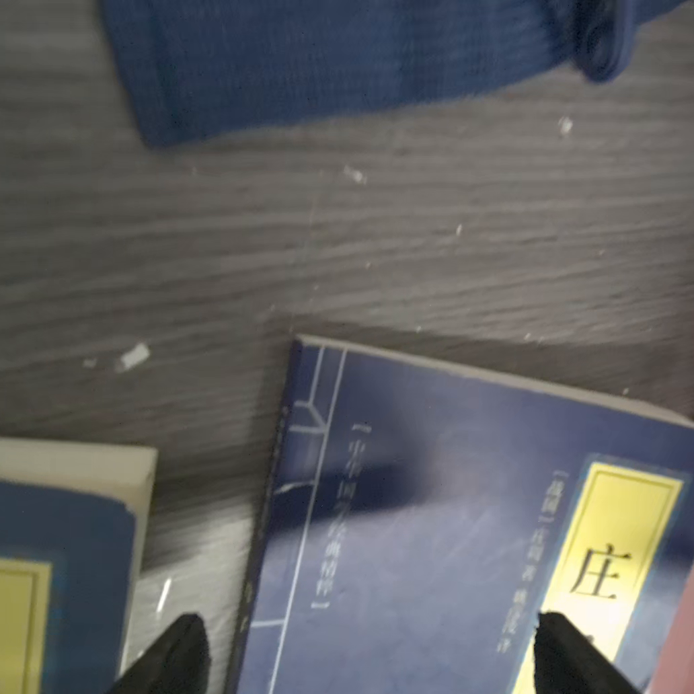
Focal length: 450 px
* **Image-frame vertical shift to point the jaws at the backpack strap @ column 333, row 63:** up
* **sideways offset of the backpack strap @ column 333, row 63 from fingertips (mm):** 5 to the left
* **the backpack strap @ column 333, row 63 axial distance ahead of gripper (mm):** 46
